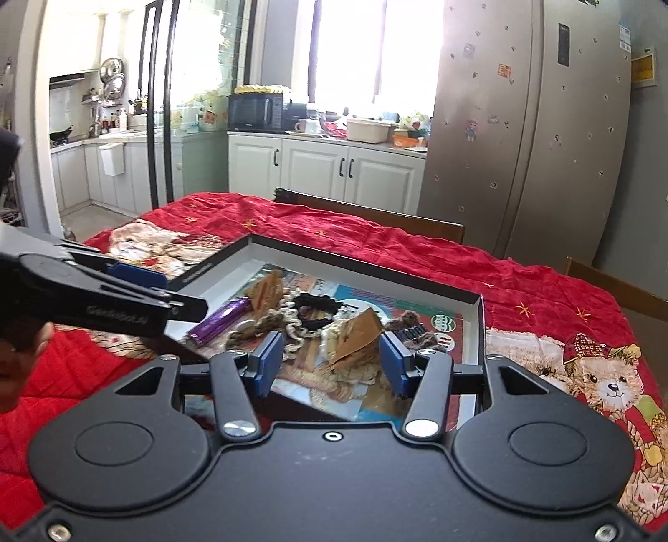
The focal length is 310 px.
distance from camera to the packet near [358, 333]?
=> 9.4 inches
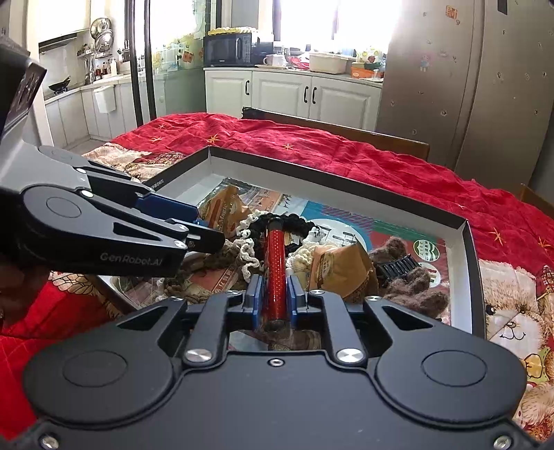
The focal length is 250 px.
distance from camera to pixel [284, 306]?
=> 5.4 inches
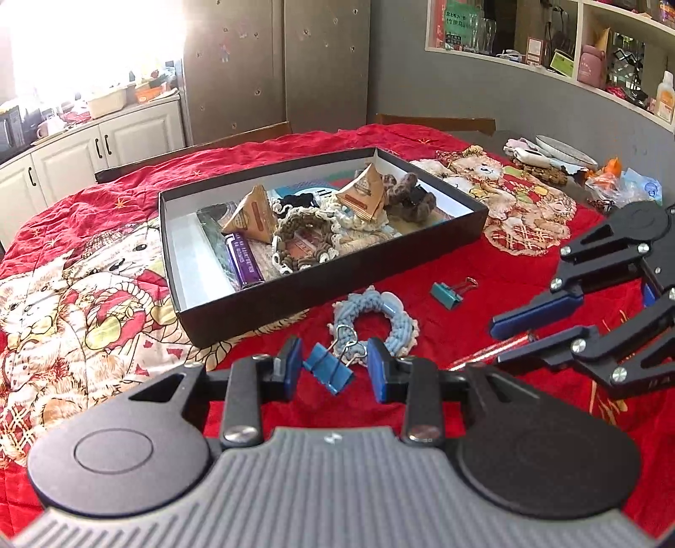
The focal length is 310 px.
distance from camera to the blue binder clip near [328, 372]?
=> 5.7 inches
